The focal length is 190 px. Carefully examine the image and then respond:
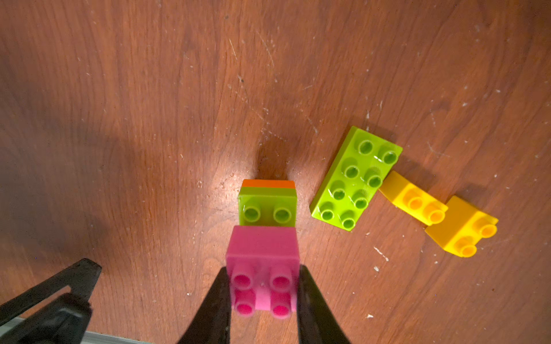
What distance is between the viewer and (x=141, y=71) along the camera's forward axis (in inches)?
4.70

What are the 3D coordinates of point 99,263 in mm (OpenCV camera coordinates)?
(-155, 80, 177)

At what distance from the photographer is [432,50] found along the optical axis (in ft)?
0.36

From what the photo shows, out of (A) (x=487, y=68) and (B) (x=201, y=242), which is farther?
(B) (x=201, y=242)

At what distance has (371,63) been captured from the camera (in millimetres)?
112

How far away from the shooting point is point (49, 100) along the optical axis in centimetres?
12.8

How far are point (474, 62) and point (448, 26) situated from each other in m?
0.03

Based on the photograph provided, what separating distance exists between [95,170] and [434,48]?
0.23 m

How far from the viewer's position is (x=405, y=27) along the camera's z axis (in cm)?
10.6

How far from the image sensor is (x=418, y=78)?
11.4cm

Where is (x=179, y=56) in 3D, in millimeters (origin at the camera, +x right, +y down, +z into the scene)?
(-53, -63, 116)

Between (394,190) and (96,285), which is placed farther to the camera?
(96,285)

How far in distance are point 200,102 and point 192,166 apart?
0.04 m

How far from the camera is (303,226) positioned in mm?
152

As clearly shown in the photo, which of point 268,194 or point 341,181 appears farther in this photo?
point 341,181

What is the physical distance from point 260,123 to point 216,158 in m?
0.04

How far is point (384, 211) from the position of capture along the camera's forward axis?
5.68 inches

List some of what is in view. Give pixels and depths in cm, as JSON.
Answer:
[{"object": "pink brick", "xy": [262, 247], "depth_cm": 8.3}, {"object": "loose green brick", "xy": [356, 179], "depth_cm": 12.5}]
